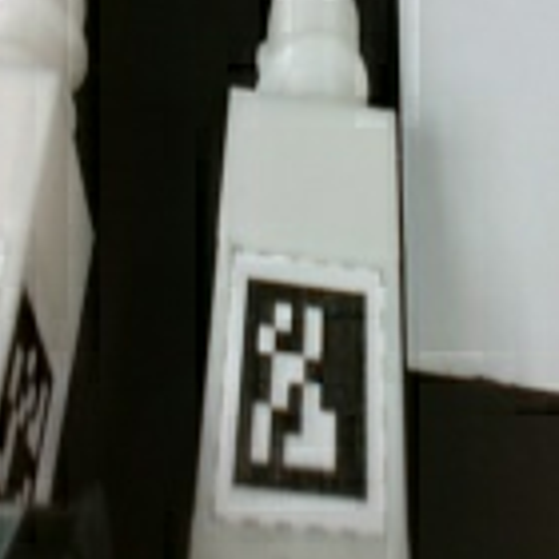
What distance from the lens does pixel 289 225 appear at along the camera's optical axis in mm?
107

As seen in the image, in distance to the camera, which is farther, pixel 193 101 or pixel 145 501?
pixel 193 101

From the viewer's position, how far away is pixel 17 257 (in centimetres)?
10.4

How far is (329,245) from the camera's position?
0.106m

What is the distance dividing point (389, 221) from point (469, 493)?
39 mm

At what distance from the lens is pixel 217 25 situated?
162 mm

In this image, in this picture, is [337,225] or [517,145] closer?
[337,225]

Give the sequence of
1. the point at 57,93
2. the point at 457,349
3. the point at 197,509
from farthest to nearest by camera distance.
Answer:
1. the point at 457,349
2. the point at 57,93
3. the point at 197,509

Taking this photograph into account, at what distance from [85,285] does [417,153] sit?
0.077 meters

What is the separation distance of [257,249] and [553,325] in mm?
73

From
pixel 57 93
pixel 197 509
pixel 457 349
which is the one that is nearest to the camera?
pixel 197 509

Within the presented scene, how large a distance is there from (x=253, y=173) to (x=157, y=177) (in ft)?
0.142

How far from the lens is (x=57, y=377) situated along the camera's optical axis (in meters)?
0.123

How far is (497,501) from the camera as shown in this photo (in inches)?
4.93

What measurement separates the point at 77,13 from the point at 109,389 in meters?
0.045

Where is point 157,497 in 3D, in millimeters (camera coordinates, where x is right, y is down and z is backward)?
(-23, 23, -124)

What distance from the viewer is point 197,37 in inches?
6.32

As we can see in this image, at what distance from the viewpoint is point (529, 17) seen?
166 millimetres

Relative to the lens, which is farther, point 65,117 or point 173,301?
point 173,301

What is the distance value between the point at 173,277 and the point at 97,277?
0.016 metres

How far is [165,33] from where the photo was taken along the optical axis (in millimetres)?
161

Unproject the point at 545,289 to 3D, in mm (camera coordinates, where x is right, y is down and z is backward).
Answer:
(60, 1, -140)

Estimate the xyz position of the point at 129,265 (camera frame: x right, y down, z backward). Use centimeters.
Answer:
(-3.2, -0.2, -14.0)
